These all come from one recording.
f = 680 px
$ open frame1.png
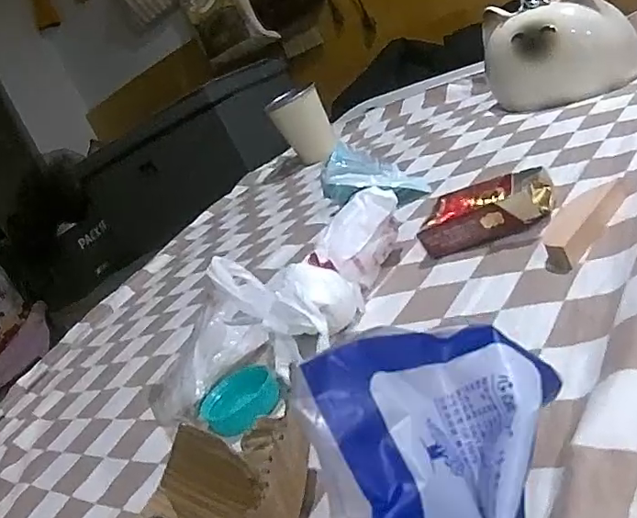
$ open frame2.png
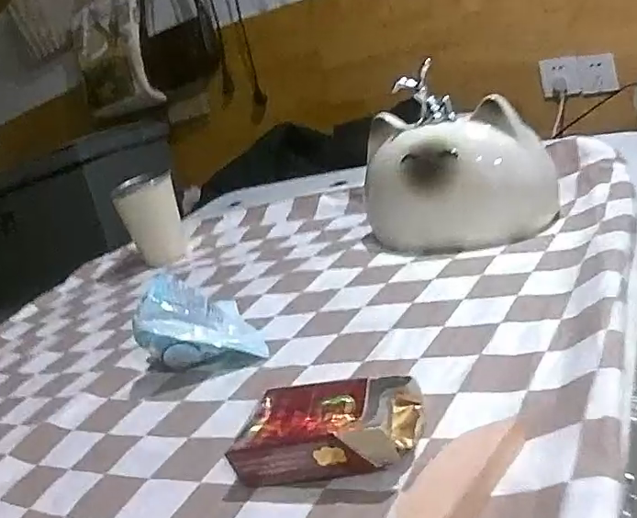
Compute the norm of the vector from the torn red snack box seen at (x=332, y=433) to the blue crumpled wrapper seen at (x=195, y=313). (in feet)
0.7 ft

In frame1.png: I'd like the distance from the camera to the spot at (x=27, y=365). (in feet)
7.4 ft

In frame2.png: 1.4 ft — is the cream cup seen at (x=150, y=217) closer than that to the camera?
No

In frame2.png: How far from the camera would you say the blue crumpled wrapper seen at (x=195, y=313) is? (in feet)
1.6 ft

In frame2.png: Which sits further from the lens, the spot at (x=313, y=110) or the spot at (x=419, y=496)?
The spot at (x=313, y=110)

